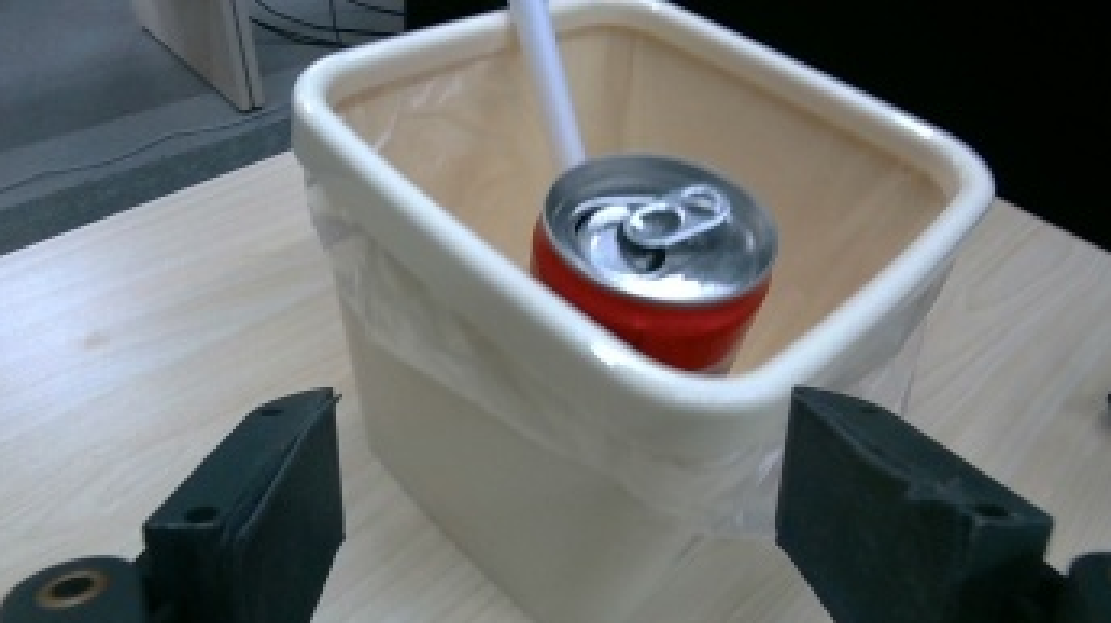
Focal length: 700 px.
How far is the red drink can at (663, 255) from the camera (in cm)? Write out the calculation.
Physical size ≈ 5.4 cm
Edge pixels: (546, 197), (760, 304)
Apparent size = √((760 − 546)² + (304 − 197)²) = 239 px
Distance = focal length × physical size / apparent size = 700 × 5.4 / 239 = 15.8 cm
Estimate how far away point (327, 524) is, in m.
0.09
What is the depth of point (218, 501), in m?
0.07
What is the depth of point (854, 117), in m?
0.22
